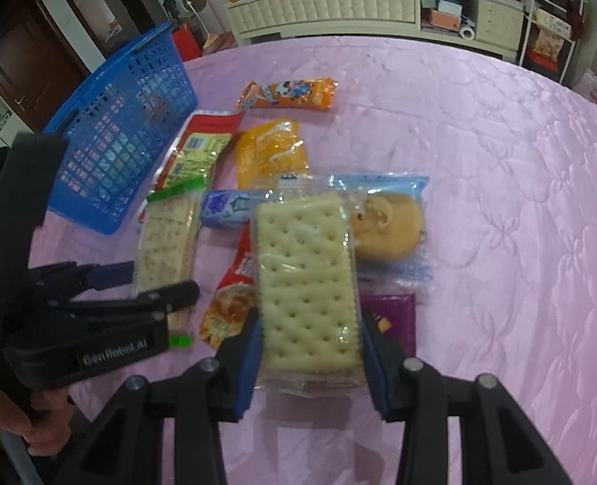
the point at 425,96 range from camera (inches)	7.9
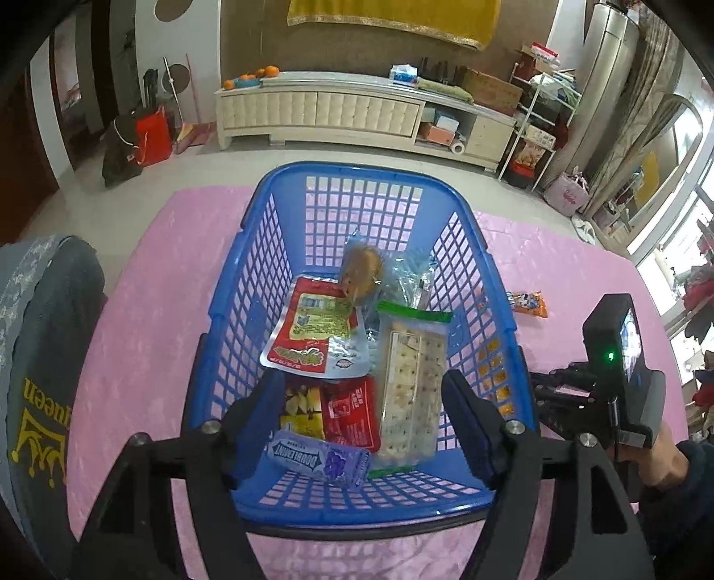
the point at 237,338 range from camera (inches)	5.9
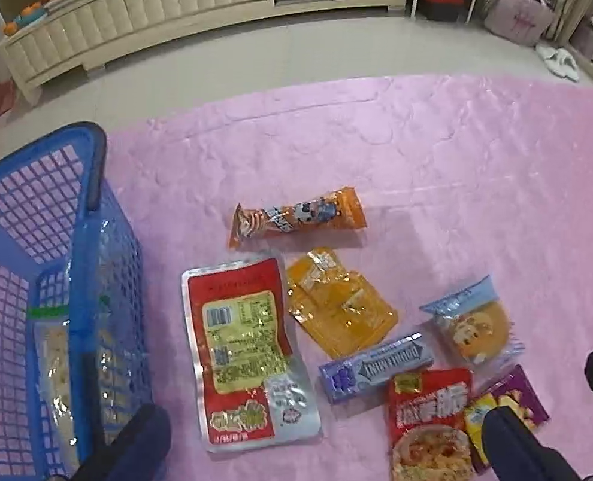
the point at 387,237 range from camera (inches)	12.2
